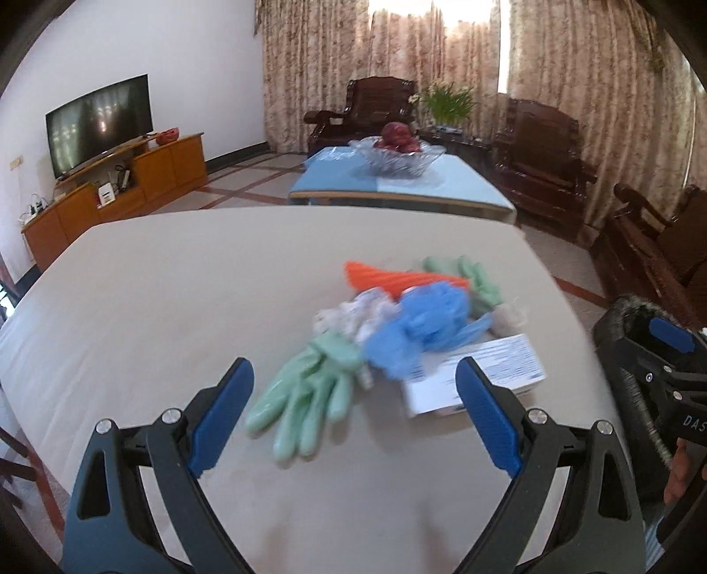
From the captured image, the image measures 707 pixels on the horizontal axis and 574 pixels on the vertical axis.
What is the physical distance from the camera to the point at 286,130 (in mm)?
3183

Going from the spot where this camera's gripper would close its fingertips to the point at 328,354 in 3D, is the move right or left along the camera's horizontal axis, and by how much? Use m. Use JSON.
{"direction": "left", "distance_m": 0.022}

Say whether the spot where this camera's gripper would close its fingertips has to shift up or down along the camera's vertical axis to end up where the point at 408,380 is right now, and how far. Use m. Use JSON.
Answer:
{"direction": "down", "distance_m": 0.037}

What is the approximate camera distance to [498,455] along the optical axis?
0.066 m

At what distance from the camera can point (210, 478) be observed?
15.3cm

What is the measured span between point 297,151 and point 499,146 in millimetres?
2678

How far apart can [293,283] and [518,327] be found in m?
0.269

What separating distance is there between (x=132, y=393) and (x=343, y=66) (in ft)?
11.130

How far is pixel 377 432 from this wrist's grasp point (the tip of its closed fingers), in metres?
0.105

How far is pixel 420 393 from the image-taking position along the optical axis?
194mm

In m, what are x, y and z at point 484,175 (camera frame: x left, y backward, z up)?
(-0.998, -1.799, 0.890)

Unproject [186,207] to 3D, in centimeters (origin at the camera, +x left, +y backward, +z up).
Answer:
(148.1, -196.8, 72.1)

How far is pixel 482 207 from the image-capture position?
23.70 inches

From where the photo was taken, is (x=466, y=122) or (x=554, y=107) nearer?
(x=554, y=107)

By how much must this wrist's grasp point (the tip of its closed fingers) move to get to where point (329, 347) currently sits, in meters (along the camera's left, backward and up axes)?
(0.022, -0.095, -0.013)

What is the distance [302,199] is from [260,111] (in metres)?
3.580

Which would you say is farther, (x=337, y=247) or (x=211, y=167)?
(x=211, y=167)

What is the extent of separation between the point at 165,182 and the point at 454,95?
2.703 metres

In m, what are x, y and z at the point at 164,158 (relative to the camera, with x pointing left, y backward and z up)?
(1.838, -1.901, 1.267)

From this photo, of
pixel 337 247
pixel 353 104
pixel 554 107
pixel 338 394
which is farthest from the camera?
pixel 353 104

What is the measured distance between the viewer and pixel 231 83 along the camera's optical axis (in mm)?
2436

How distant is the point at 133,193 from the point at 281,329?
2.616 m

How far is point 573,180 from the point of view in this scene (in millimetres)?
1456

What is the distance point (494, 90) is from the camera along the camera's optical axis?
70.07 inches

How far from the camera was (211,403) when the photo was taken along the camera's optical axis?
0.248 ft

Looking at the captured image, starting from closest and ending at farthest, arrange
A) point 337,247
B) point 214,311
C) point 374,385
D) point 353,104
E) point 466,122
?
point 374,385
point 214,311
point 337,247
point 466,122
point 353,104

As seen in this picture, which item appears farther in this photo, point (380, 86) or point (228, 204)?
point (380, 86)
